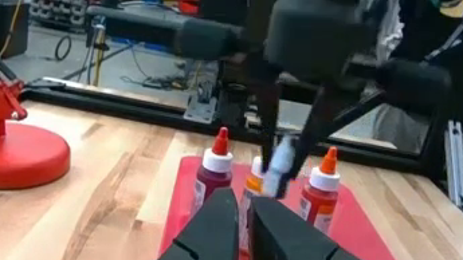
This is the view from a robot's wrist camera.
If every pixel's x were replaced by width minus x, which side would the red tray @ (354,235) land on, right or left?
left

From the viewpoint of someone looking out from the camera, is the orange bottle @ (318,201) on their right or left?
right

